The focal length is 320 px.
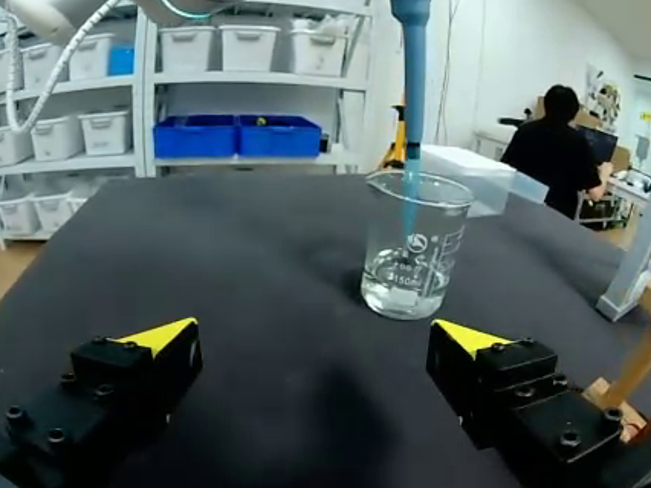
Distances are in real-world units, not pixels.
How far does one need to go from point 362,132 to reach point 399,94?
2.349ft

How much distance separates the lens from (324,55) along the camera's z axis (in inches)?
55.54

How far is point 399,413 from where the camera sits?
0.134m

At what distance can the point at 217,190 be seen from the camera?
0.387 meters

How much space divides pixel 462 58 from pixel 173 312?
2699mm

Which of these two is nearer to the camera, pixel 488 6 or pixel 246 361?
pixel 246 361

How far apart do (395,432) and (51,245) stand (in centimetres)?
30.6

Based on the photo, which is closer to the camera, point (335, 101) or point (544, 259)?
point (544, 259)

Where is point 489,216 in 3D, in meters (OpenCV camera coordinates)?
(0.216, -0.032, 0.385)

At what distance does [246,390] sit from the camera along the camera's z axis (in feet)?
0.459

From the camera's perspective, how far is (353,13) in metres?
1.354

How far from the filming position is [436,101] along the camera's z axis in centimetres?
215.0

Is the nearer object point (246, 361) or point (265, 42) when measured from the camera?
point (246, 361)

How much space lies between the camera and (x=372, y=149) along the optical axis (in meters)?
2.237

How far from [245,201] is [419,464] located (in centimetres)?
32.0

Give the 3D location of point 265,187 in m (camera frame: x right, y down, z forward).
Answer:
(-0.079, -0.073, 0.412)

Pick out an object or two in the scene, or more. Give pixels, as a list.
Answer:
- glass beaker (413, 248)

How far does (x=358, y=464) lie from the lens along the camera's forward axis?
0.361 ft
